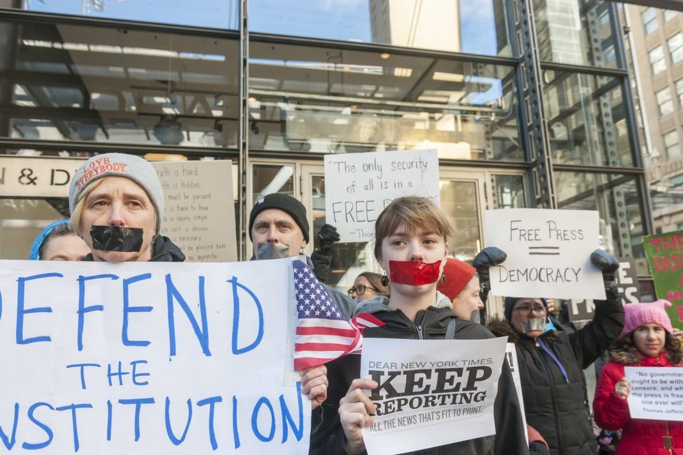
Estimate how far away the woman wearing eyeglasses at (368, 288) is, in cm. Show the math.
Edge pixels: (347, 290), (388, 290)
True span ≈ 26.5 cm
Span in the image = 388 − 347 = 41 px
Focal length ≈ 520 px
Distance from the camera = focal length × true span ÷ span in the image = 520 × 26.5 ÷ 41 = 336.1 cm
